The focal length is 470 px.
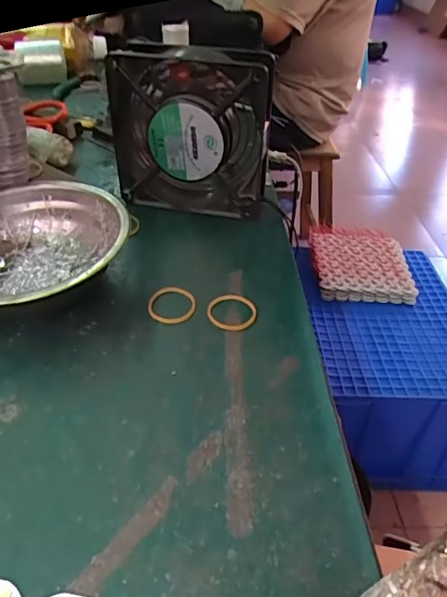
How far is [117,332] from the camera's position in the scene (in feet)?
0.956

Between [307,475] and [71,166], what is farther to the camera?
[71,166]

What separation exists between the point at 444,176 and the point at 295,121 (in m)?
1.714

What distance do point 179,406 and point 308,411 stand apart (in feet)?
0.222

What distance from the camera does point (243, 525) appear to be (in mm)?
201

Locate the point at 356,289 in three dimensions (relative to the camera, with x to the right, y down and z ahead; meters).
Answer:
(0.302, -0.020, 1.075)

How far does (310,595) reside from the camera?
181mm

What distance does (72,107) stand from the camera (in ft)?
2.163

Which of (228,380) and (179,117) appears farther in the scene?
(179,117)

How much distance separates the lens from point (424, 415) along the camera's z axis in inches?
35.03

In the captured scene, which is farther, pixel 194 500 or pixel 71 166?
pixel 71 166

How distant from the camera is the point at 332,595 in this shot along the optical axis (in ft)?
0.593

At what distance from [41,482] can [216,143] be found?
0.857 ft

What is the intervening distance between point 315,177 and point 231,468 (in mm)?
1164

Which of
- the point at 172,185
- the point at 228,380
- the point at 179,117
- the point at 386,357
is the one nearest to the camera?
the point at 228,380

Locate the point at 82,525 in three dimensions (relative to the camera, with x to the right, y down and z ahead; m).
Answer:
(-0.059, 0.095, 0.198)

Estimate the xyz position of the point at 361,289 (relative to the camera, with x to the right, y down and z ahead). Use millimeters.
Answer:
(312, -20, 1075)

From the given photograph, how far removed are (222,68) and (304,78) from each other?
915mm

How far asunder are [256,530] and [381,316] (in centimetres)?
91.9

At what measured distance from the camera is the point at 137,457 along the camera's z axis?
8.78 inches

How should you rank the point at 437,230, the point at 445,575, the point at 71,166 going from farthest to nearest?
1. the point at 437,230
2. the point at 71,166
3. the point at 445,575

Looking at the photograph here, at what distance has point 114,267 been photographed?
0.343 metres

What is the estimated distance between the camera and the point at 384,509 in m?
1.012
